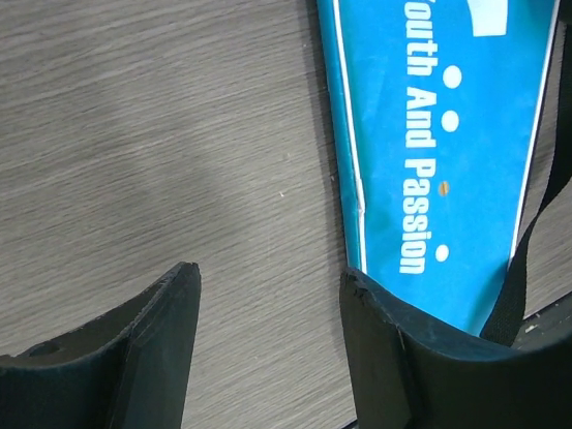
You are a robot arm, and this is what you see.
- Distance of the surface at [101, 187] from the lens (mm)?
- It's roughly 202 millimeters from the lens.
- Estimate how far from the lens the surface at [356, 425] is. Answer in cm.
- Maybe 28.6 centimeters.
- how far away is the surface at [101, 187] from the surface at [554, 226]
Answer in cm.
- About 34.3 centimeters apart.
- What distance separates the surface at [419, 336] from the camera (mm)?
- About 81 millimeters.
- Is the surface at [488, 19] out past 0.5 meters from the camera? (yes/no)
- no
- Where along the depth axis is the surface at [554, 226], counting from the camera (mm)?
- Roughly 336 millimeters.
